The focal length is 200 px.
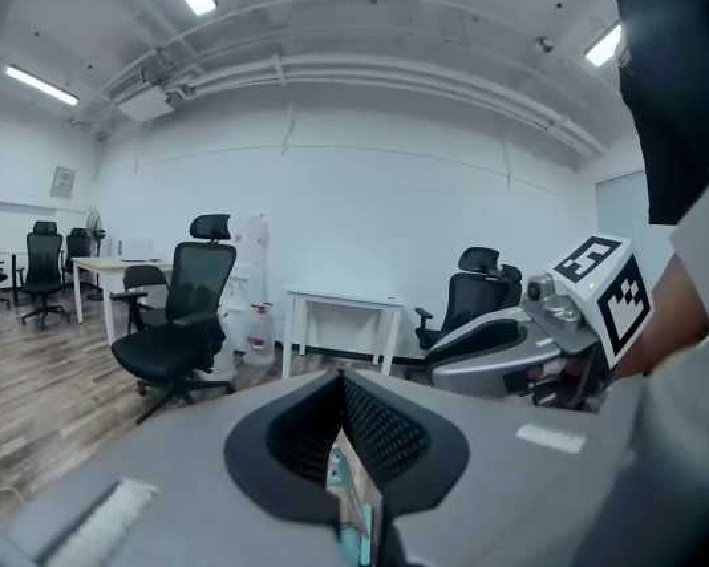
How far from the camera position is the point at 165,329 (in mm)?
914

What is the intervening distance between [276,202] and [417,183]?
1.384 meters

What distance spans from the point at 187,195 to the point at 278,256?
4.659 feet

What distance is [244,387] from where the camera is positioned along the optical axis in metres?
1.250

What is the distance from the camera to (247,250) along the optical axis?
1.663 metres

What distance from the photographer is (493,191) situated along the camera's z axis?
1784 millimetres

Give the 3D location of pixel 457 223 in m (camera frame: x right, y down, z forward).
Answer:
(1.010, -0.575, 1.819)

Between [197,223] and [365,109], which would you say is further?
[365,109]

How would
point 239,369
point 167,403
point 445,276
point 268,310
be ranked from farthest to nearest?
point 445,276 > point 268,310 > point 239,369 > point 167,403

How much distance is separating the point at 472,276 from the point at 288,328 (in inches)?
51.29

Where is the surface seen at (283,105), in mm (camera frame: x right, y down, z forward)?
(-750, -1983, 1685)

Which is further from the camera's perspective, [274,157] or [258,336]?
[274,157]

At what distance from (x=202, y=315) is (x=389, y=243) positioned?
157.3 cm

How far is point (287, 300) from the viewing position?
1347 mm

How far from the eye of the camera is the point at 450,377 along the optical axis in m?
0.142

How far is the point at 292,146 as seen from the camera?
1741mm

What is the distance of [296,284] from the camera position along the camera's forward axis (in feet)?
4.861

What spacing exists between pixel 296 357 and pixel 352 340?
0.566 m

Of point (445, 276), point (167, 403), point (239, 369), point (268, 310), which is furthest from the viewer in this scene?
point (445, 276)

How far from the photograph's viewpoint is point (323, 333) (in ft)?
6.342

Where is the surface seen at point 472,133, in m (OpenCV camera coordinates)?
(1.313, -1.614, 1.723)

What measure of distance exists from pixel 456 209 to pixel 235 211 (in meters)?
2.231

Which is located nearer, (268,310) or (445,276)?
(268,310)
